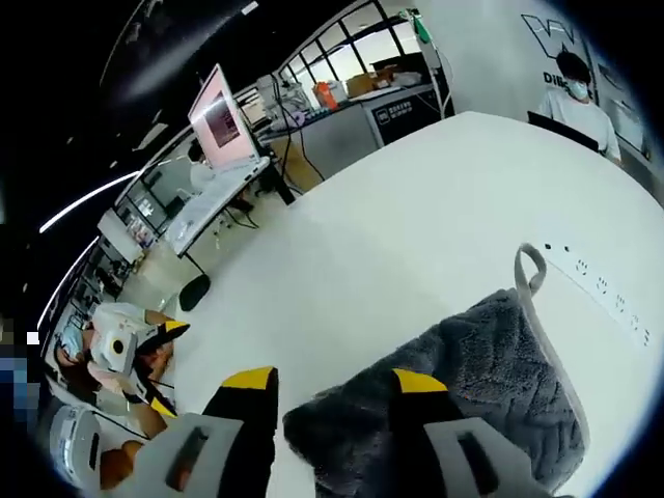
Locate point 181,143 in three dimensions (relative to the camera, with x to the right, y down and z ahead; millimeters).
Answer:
(-3950, -3175, 3931)

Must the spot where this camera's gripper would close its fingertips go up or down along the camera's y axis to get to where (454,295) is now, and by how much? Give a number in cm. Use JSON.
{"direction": "up", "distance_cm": 2.5}

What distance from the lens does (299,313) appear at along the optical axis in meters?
0.285

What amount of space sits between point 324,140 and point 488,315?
1.789 metres

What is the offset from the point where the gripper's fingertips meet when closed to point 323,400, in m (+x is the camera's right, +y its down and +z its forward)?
(-0.018, 0.031, -0.007)

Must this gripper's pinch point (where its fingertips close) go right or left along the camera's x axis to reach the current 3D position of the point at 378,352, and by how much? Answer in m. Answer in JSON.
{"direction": "right", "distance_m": 0.034}

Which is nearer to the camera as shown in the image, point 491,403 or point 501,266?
point 491,403

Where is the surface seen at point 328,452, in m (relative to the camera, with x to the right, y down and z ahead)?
(-0.003, 0.105, 0.090)

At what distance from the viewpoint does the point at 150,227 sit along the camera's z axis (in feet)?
14.899

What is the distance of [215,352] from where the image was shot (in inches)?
11.99

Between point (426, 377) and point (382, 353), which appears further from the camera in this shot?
point (382, 353)

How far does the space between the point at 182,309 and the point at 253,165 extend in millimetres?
360

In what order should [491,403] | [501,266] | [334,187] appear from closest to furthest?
1. [491,403]
2. [501,266]
3. [334,187]

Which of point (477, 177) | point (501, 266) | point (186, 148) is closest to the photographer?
point (501, 266)

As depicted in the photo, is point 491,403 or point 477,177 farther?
point 477,177

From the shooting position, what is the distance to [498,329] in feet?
0.312

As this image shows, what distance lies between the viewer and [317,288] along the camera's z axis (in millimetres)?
300

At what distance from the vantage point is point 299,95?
9.737 ft

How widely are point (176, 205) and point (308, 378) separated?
6465 mm

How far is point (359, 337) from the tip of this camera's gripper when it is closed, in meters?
0.104

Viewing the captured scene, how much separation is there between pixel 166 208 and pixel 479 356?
6703 mm

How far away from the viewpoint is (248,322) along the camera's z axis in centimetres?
31.7

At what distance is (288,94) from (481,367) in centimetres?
427.5

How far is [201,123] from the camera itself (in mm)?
421

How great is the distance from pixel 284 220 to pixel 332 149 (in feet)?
4.717

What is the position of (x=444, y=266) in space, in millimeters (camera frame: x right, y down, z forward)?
(131, 0, 236)

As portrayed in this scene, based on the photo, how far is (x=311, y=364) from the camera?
0.749 ft
